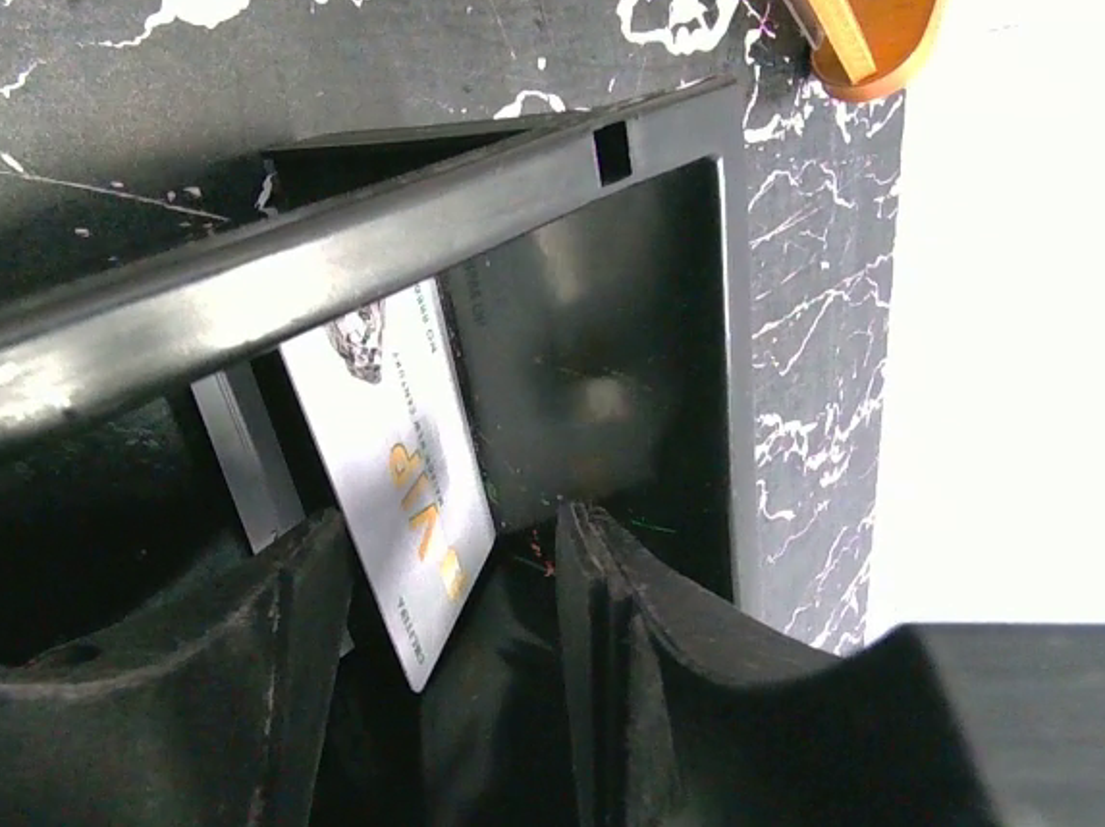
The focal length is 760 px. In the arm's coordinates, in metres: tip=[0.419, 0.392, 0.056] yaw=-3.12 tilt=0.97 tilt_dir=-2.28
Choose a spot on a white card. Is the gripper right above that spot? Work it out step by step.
White card: pixel (371, 373)
Where the gripper would land: (387, 491)
Error right in the image: about -0.002 m
Error up in the image: about 0.026 m
Image right, in the arm's axes = (cos(yaw), sin(yaw)) = (cos(-3.12), sin(-3.12)) = (-1.000, -0.022)
Image up, in the arm's axes = (-sin(yaw), cos(yaw)) = (0.022, -1.000)
Move = error right * image right + error up * image up = -0.002 * (-1.000, -0.022) + 0.026 * (0.022, -1.000) = (0.003, -0.026) m
New position = tip + move = (0.419, 0.392) + (0.003, -0.026) = (0.422, 0.366) m
Length of the move = sqrt(0.003^2 + (-0.026)^2) = 0.026 m
Lined up (within 0.02 m)? 0.026 >= 0.02, so no
